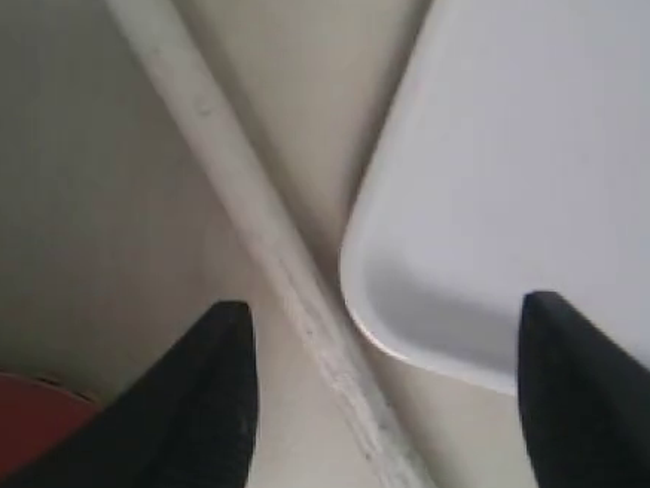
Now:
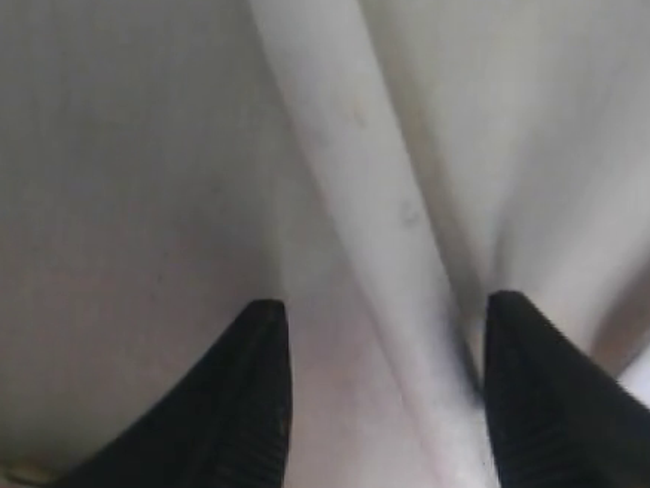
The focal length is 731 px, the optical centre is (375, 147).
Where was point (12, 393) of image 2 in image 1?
out of view
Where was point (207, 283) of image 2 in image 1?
[83, 209]
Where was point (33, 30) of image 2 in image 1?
out of view
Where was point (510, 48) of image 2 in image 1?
[232, 23]
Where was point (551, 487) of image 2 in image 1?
on the gripper
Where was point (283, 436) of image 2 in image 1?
on the gripper
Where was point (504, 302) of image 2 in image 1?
on the gripper
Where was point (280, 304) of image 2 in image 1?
on the gripper
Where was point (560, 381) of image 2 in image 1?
on the gripper
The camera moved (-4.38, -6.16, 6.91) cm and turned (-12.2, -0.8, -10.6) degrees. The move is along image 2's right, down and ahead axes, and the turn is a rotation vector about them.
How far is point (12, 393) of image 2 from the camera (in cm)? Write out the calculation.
Match in image 1: out of view, so can't triangulate
Depth ≈ 13.2 cm
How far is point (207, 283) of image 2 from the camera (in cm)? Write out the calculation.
Match in image 1: (83, 209)
Lens distortion: small
Corrected for the turn = (83, 209) rotated by (12.2, 0.8, 10.6) degrees = (99, -1)
Parallax in y = -1 − 283 = -284 px
Pixels from centre = -1 − 147 = -148 px
Depth = (focal length × move down − pixels from centre × move ahead) / parallax = (731 × (-6.16) − (-148) × 6.91) / (-284) = (-4502.96 − (-1022.68)) / (-284) = -3480.28 / (-284) = 12.3 cm
